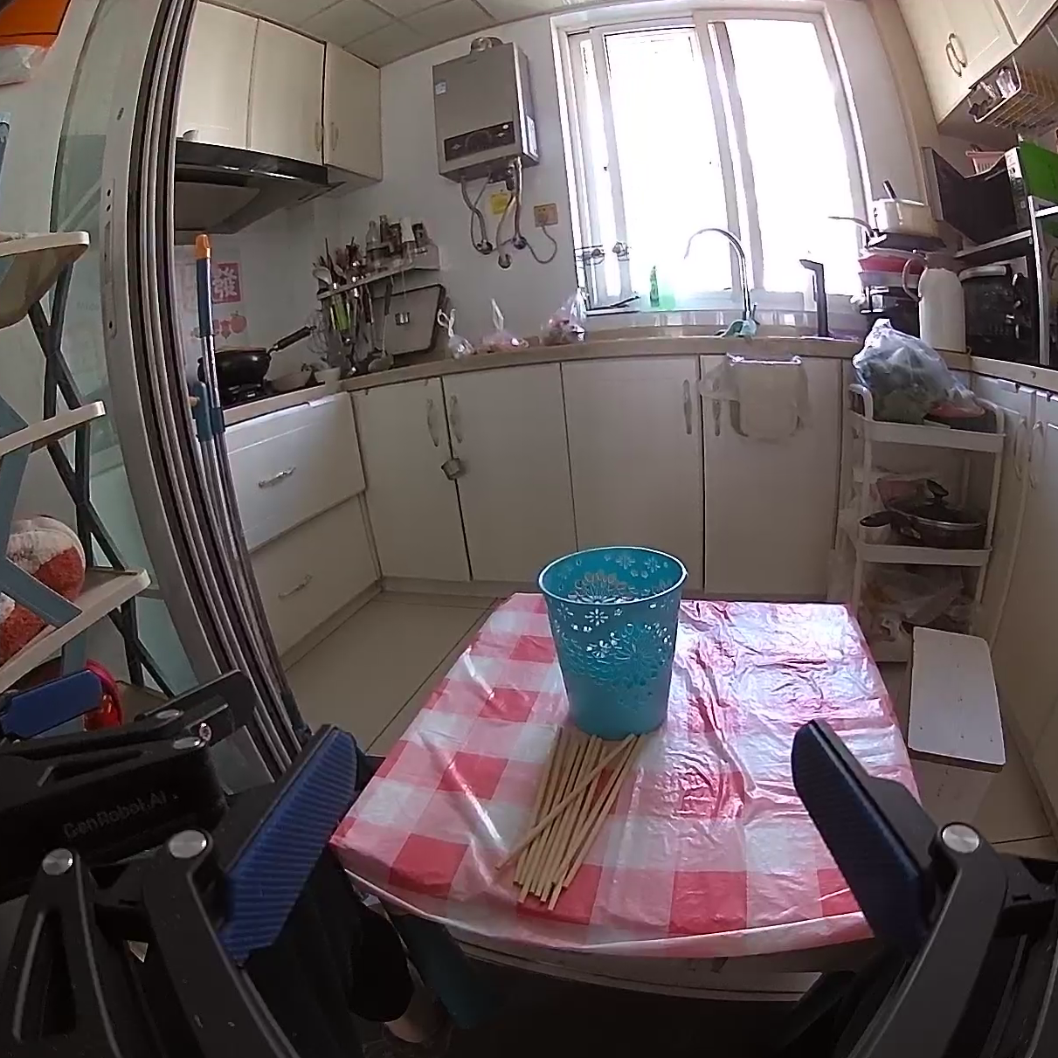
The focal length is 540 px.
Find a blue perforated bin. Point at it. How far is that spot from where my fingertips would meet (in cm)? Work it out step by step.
Where the fingertips would meet: pixel (578, 728), depth ~ 12.9 cm
Blue perforated bin: pixel (615, 690), depth ~ 48.3 cm
Ahead = object depth - fingertip depth = 48.3 - 12.9 = 35.4 cm
Right of the fingertips ~ 3.7 cm
Down from the fingertips ~ 6.4 cm
Straight-line distance = sqrt(ahead**2 + right**2 + down**2) = sqrt(35.4**2 + 3.7**2 + 6.4**2) = 36.2 cm
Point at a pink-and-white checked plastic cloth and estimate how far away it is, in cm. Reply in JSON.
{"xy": [707, 860], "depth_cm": 36.3}
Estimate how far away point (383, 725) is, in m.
1.21
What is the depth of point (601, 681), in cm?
48.0
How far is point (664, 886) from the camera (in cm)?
34.6
